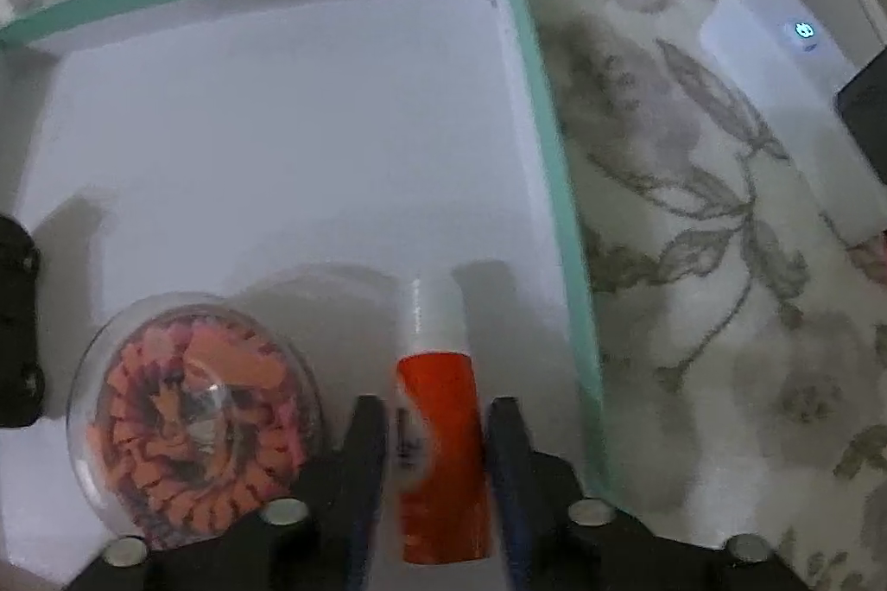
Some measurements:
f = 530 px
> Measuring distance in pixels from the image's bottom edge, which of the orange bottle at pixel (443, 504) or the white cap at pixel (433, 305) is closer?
the orange bottle
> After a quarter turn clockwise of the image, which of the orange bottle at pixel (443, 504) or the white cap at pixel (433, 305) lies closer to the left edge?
the orange bottle
